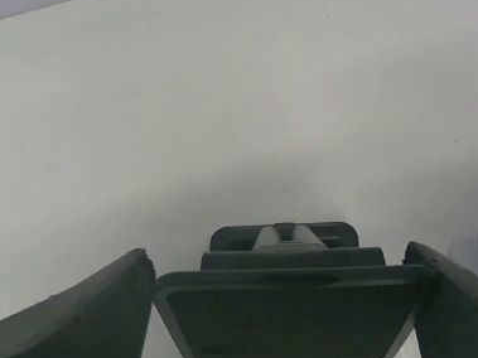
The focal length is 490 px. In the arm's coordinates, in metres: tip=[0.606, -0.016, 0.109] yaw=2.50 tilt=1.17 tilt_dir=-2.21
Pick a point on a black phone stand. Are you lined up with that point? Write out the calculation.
Black phone stand: pixel (289, 325)
Spot straight below the gripper: (279, 257)
Offset right in the image ≈ 0.003 m
Offset up in the image ≈ -0.020 m
Image right, in the arm's axes = (cos(yaw), sin(yaw)) = (cos(2.50), sin(2.50)) = (-0.801, 0.598)
Image up, in the arm's axes = (-sin(yaw), cos(yaw)) = (-0.598, -0.801)
Move = offset right · image right + offset up · image up = 0.003 · (-0.801, 0.598) + (-0.020) · (-0.598, -0.801) = (0.010, 0.018) m
Target = tip + move = (0.606, -0.016) + (0.010, 0.018) = (0.616, 0.002) m
Distance to move = √(0.010² + 0.018²) = 0.021 m
Lined up (within 0.02 m)? 0.021 ≥ 0.02, so no
